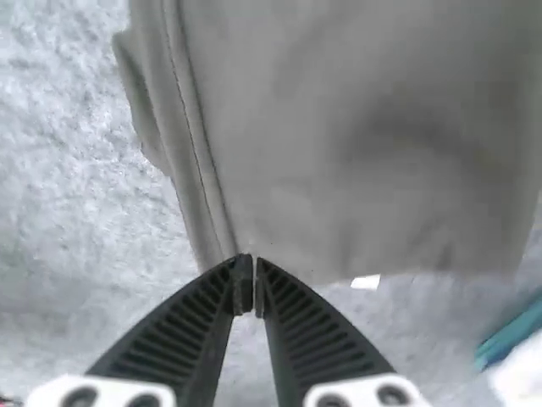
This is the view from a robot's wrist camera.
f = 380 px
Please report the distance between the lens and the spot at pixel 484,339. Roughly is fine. It's 24 centimetres away.
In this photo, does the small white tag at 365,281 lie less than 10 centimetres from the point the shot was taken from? nope
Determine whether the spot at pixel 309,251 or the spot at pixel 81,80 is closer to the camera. It's the spot at pixel 81,80.
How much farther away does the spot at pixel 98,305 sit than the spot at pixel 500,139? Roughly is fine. Close to 5 centimetres.
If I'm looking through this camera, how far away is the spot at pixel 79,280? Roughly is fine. Maybe 23 centimetres.
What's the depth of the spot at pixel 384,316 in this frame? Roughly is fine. It's 24 centimetres away.
